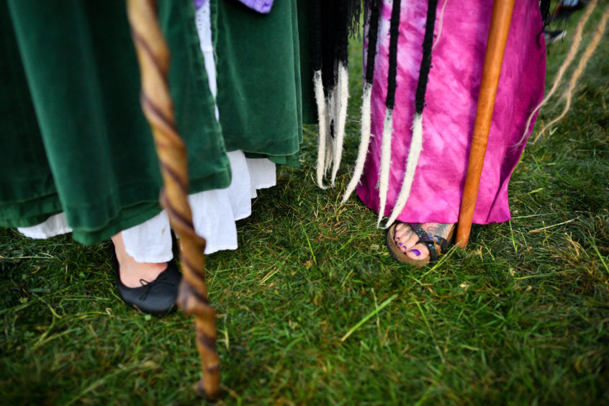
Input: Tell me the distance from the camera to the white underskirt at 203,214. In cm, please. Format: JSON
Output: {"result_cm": 62.7}
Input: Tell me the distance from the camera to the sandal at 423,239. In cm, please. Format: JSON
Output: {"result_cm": 73.3}
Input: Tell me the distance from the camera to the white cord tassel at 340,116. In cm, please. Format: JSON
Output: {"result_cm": 72.2}
